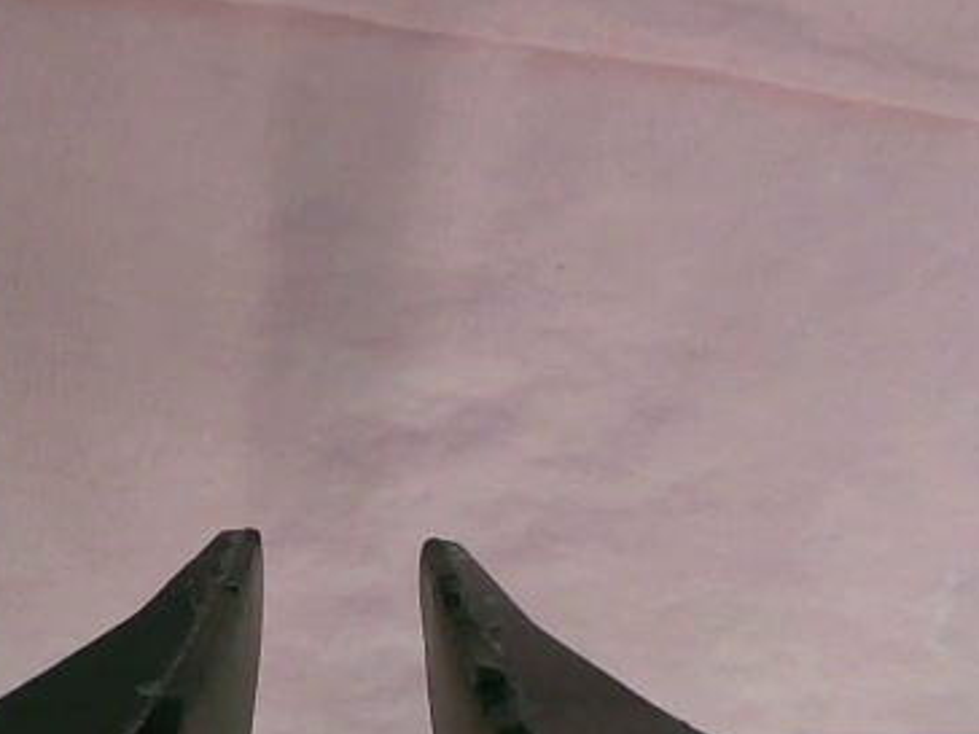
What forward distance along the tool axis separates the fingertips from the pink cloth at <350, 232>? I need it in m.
0.063 m

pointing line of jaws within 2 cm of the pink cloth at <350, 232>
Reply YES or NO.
YES

